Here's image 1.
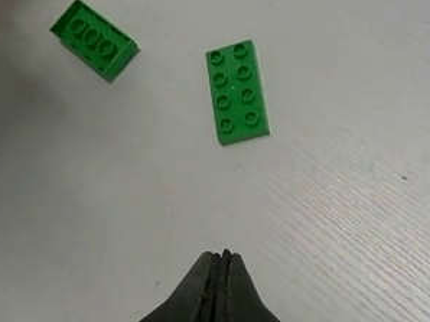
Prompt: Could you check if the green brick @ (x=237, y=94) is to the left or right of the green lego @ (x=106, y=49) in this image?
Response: Right

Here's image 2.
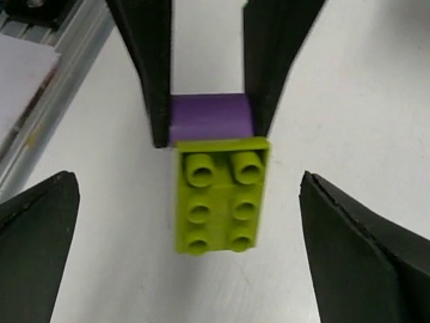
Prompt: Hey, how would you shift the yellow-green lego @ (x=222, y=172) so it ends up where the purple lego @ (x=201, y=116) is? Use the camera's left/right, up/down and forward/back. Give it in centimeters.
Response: Left 0.8 centimeters, up 2.0 centimeters, forward 1.5 centimeters

